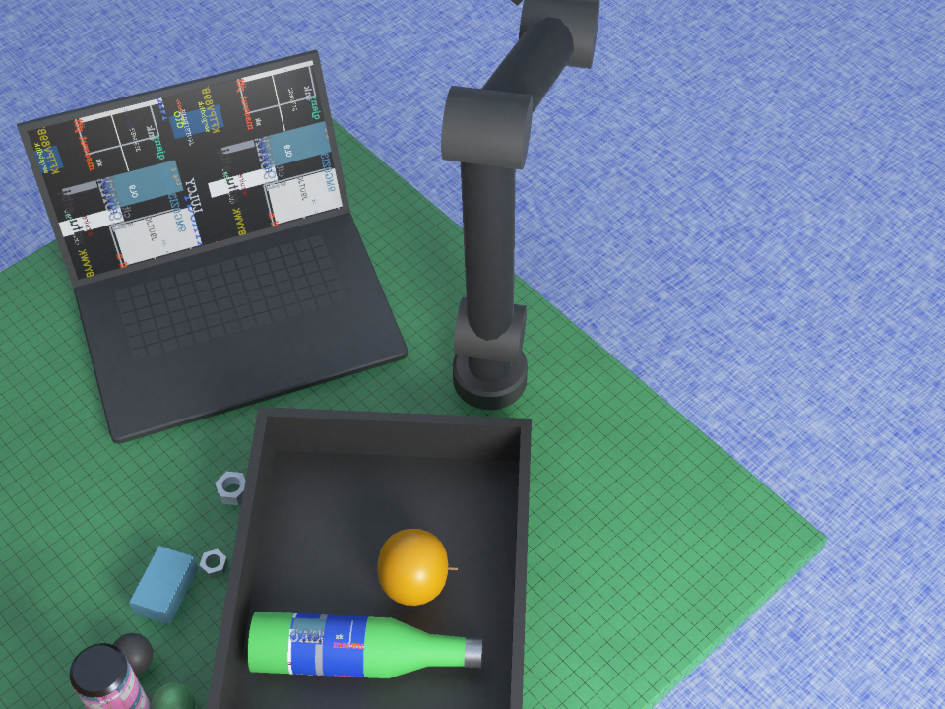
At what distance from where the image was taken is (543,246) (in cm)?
255.5

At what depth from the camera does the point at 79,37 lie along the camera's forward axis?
2.896 metres

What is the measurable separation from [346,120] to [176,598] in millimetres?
1527

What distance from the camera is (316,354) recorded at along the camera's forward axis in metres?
1.599

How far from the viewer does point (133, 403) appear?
1.560 metres

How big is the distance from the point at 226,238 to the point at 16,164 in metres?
1.179

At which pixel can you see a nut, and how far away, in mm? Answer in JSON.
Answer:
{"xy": [229, 481], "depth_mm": 1504}

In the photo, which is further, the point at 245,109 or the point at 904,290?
the point at 904,290

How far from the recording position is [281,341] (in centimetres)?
161.1

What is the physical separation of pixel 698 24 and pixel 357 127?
30.88 inches

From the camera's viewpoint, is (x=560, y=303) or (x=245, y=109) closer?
(x=245, y=109)

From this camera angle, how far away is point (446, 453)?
1.519 m

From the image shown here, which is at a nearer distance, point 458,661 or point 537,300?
point 458,661

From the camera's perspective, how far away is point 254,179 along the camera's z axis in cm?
166.3

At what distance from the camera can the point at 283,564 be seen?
4.757 ft

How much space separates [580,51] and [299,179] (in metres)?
0.501

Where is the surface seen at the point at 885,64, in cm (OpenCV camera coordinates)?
(86.9, -61.0, 284.2)

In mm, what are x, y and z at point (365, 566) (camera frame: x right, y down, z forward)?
(-115, 228, 1448)
